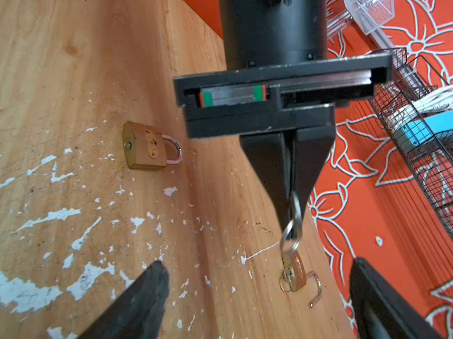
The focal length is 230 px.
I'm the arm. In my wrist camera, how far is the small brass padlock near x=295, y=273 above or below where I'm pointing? 28.6 cm down
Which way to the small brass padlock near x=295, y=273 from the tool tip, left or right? right
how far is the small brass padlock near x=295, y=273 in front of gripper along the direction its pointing 19.6 cm
